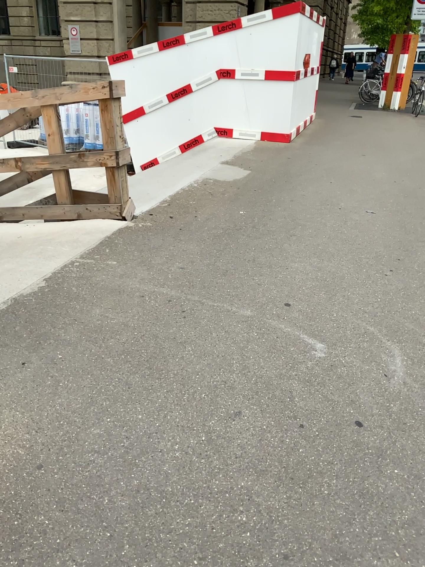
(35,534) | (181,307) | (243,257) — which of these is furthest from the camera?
(243,257)

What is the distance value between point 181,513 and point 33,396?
862mm

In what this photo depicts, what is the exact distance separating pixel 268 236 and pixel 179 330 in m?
1.58

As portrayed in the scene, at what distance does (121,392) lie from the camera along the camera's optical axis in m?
2.06

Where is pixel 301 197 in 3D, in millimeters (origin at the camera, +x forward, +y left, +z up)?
(4848, -906, 875)

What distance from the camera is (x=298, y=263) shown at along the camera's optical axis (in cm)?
340

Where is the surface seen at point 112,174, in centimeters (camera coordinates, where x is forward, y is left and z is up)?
(402, 86, 92)

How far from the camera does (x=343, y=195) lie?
497 cm

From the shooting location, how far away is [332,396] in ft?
6.88

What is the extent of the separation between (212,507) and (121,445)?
1.42ft

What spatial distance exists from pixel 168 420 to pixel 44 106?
120 inches

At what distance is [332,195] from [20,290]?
3.35m

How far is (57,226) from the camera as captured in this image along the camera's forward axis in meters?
3.99

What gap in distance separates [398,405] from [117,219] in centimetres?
285

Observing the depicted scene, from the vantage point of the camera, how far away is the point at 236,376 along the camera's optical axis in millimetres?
2197

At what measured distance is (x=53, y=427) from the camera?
185cm

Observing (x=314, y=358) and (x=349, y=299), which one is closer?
(x=314, y=358)

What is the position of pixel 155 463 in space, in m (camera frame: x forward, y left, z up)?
(1.72, 0.21, -0.66)

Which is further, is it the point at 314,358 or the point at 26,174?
the point at 26,174

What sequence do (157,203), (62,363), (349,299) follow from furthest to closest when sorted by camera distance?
1. (157,203)
2. (349,299)
3. (62,363)

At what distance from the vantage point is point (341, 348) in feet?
8.02

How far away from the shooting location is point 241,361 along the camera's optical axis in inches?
90.8
